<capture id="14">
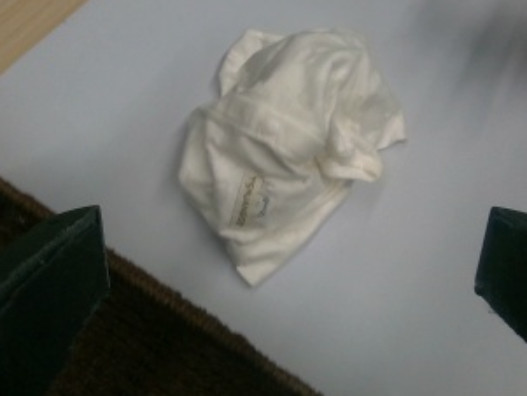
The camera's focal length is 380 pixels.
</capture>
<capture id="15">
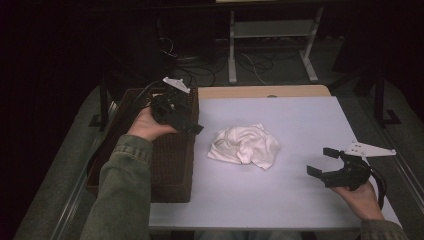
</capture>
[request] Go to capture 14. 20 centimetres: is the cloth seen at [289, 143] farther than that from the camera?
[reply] yes
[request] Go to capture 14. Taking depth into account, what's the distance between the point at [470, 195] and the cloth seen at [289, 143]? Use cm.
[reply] 19.9 centimetres
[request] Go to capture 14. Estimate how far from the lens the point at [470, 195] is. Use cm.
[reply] 34.5 centimetres
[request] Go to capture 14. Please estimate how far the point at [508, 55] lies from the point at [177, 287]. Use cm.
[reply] 42.7 centimetres
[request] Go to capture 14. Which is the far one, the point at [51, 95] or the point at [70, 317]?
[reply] the point at [51, 95]
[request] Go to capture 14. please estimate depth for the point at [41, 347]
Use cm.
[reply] 6.3 centimetres
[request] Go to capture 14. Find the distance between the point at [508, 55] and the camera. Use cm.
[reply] 42.0 centimetres
